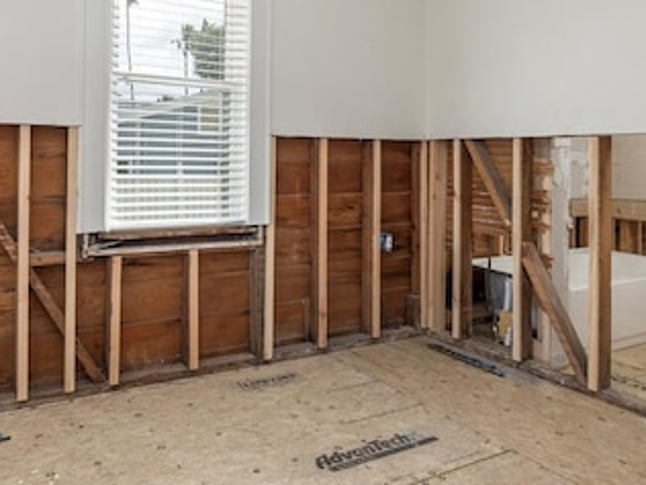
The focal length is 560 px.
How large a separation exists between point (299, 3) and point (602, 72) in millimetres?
1766

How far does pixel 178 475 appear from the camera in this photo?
229 centimetres

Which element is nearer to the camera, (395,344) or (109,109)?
(109,109)

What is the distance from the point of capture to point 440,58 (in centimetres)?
402

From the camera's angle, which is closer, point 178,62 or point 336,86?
point 178,62

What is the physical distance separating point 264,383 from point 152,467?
0.99 meters

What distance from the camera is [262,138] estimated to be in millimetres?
3388

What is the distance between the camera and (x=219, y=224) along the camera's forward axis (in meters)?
3.32

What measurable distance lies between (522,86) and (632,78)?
0.65m

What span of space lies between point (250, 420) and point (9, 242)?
1.46 metres

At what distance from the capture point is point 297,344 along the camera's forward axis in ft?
12.6

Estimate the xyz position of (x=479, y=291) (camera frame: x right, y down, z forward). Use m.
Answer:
(1.12, 0.33, 4.42)

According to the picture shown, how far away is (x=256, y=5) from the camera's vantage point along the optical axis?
3.23 m

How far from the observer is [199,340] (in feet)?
11.3

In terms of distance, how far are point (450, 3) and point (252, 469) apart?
127 inches

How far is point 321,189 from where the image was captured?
3.67 metres

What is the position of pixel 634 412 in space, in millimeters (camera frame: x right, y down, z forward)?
(1505, 803, 3128)

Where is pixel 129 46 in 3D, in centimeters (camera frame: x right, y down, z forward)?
(-106, -107, 286)

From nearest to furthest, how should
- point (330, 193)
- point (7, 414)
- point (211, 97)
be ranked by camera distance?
point (7, 414), point (211, 97), point (330, 193)

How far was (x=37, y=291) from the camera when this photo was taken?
109 inches

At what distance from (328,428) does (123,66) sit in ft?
6.88

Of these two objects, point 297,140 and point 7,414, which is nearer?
point 7,414

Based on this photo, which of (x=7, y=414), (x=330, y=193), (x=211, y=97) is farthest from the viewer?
(x=330, y=193)
